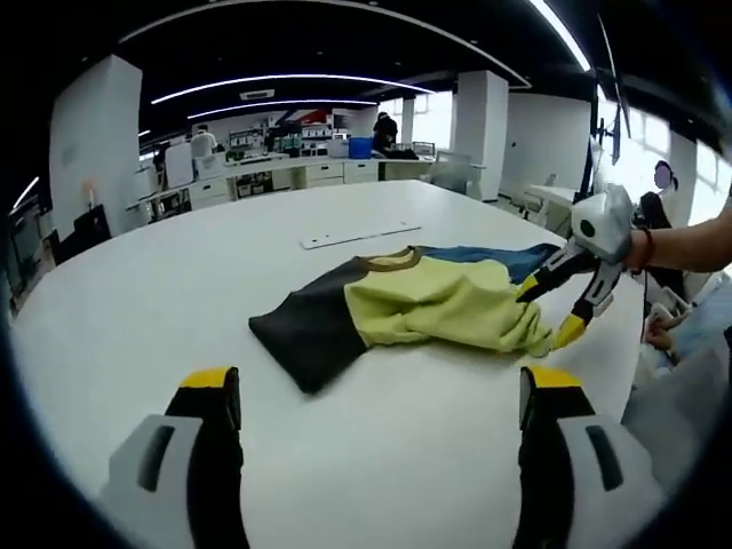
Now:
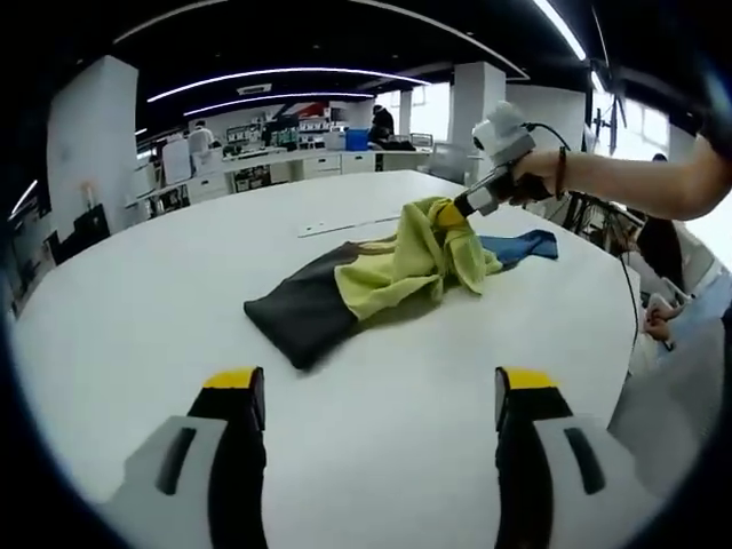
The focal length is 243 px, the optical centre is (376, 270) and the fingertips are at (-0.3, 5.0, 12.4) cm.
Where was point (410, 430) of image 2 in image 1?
[421, 451]
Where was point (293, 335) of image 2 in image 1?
[300, 355]
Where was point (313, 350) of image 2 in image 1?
[322, 373]
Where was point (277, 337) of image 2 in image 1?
[283, 357]
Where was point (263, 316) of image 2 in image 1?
[269, 333]
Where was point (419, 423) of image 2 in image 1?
[431, 444]
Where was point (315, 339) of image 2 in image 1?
[323, 360]
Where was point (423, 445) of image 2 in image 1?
[435, 464]
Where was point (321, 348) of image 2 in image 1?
[330, 370]
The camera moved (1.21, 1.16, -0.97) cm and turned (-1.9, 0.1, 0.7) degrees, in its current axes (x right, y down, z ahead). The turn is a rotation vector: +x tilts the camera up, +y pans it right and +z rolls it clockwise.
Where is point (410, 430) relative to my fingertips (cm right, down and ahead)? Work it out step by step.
Match in image 1: (421, 451)
Lens distortion: too large to triangulate
Estimated depth ≈ 16.6 cm
Right of the camera ≈ 2.7 cm
Down from the camera ≈ 13.1 cm
Offset = (right, down, depth) − fingertips = (2.7, 13.1, 16.6) − (-0.3, 5.0, 12.4) = (3.0, 8.1, 4.2) cm
Is that point where the fingertips would close? no
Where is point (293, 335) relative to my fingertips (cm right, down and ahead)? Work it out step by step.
Match in image 1: (300, 355)
Lens distortion: too large to triangulate
Estimated depth ≈ 23.0 cm
Right of the camera ≈ -8.5 cm
Down from the camera ≈ 6.6 cm
Offset = (right, down, depth) − fingertips = (-8.5, 6.6, 23.0) − (-0.3, 5.0, 12.4) = (-8.2, 1.6, 10.6) cm
Is that point where the fingertips would close? no
